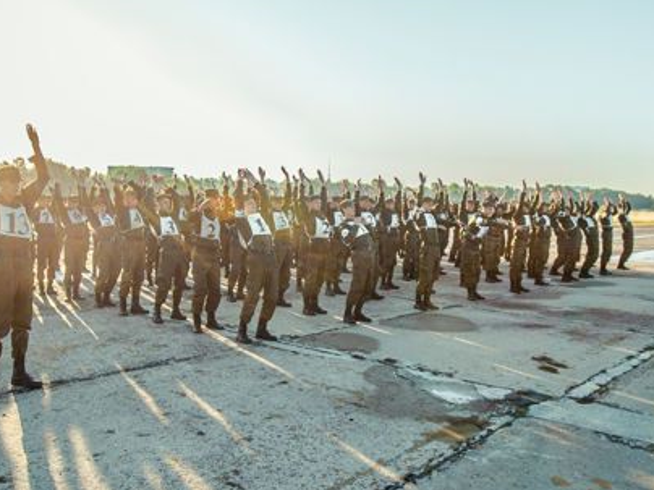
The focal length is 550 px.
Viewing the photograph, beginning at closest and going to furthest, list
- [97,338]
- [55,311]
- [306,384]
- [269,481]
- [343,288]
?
[269,481], [306,384], [97,338], [55,311], [343,288]

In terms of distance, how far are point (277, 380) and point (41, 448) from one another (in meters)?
2.47

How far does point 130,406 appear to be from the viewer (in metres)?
5.37

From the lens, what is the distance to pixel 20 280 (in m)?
5.82

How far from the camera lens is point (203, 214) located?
351 inches

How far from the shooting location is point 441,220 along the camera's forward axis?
47.1ft

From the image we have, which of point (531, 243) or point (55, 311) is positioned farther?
point (531, 243)

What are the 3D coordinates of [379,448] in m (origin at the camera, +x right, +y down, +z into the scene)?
(0.44, 1.66, 4.48)

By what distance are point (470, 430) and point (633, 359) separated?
3.79 metres

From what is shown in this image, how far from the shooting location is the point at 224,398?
222 inches

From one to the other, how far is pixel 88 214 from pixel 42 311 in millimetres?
2515

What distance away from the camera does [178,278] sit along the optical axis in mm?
9683

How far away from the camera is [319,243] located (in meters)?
10.2

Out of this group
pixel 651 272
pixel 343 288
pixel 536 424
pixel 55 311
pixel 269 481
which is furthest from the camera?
pixel 651 272

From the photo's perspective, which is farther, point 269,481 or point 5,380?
point 5,380

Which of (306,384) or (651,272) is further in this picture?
(651,272)

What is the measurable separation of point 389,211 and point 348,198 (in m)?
2.24

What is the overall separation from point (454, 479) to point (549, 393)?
241 cm

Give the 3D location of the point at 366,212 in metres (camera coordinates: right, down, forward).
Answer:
(0.85, -0.66, 11.47)

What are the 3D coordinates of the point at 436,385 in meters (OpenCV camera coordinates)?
(1.23, 1.57, 6.12)

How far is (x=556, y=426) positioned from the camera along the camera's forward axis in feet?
16.4

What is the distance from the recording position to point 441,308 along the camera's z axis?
11.0m

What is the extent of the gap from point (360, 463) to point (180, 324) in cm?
577
